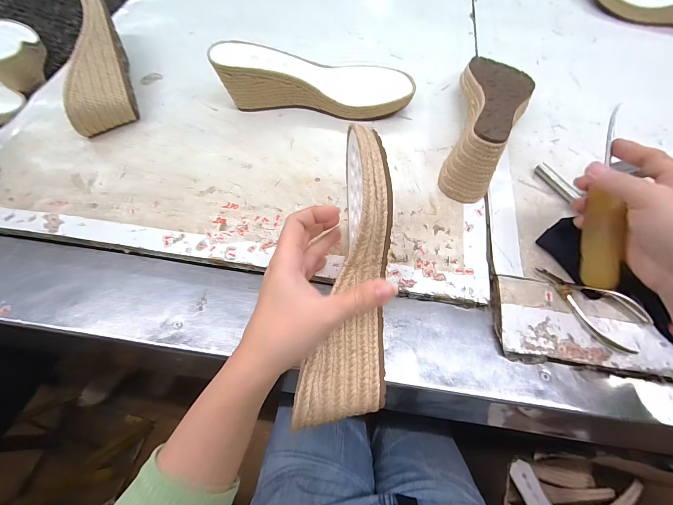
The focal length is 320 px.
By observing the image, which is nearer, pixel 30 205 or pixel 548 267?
pixel 548 267

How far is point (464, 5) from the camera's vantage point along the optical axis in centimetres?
58.0

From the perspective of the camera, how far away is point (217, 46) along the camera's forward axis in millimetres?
389

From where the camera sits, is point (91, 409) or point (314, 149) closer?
point (314, 149)

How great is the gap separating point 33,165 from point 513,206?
59.9 centimetres

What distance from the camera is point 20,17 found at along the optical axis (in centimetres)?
67.5

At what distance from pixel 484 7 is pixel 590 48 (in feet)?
0.64

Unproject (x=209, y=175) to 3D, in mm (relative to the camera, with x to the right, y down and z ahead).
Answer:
(-155, -94, 387)

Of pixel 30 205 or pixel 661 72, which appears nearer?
pixel 30 205

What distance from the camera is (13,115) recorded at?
1.521 feet

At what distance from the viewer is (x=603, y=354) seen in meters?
0.28

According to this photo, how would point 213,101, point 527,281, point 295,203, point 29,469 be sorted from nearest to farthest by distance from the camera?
1. point 527,281
2. point 295,203
3. point 213,101
4. point 29,469

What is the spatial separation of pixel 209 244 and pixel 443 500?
40.8 cm

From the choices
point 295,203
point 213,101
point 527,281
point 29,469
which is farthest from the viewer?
point 29,469

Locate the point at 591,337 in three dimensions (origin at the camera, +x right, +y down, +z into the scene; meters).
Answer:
(0.231, 0.077, 0.288)

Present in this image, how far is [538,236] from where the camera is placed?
1.105ft

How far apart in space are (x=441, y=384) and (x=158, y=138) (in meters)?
0.45

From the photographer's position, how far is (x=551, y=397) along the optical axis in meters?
0.28

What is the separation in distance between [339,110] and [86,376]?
43.86 inches

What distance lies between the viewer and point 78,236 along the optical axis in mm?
346

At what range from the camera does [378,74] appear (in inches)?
16.57

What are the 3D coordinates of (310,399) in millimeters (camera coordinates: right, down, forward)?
(-20, 111, 239)

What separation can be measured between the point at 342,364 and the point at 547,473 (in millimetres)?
943
